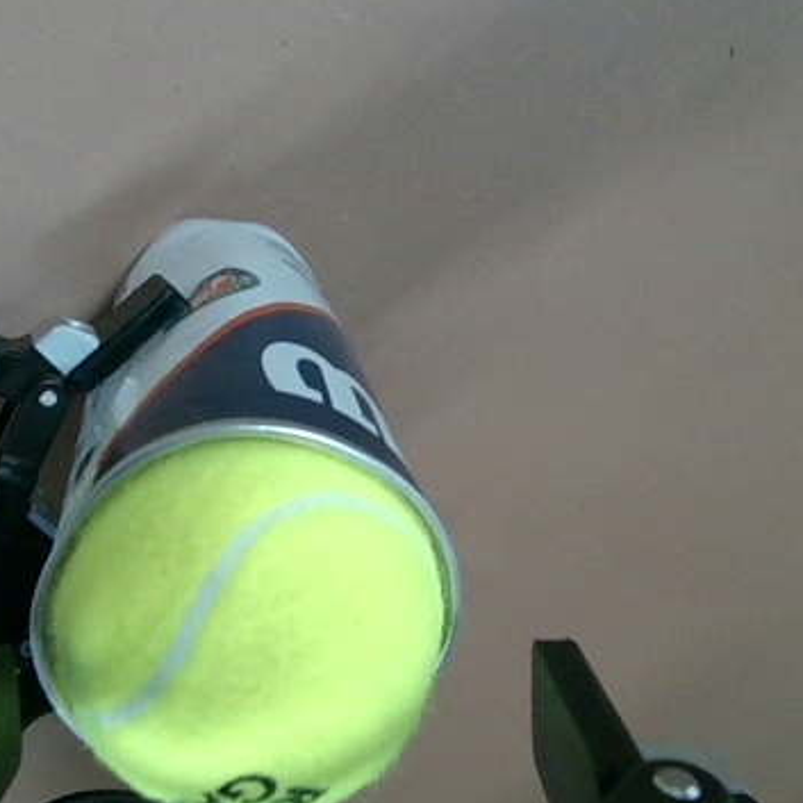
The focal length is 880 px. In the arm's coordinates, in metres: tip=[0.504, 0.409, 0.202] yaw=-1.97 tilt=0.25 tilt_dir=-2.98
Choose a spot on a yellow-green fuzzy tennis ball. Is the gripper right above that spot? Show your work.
Yellow-green fuzzy tennis ball: pixel (246, 635)
Spot straight below the gripper: (277, 658)
Error right in the image ≈ -0.005 m
Error up in the image ≈ 0.021 m
Image right, in the arm's axes = (cos(yaw), sin(yaw)) = (cos(-1.97), sin(-1.97)) = (-0.389, -0.921)
Image up, in the arm's axes = (-sin(yaw), cos(yaw)) = (0.921, -0.389)
Move = error right · image right + error up · image up = -0.005 · (-0.389, -0.921) + 0.021 · (0.921, -0.389) = (0.021, -0.004) m
New position = tip + move = (0.504, 0.409) + (0.021, -0.004) = (0.525, 0.405) m
Distance to move = √(0.021² + (-0.004)²) = 0.021 m
Lined up (within 0.02 m)? 0.021 ≥ 0.02, so no
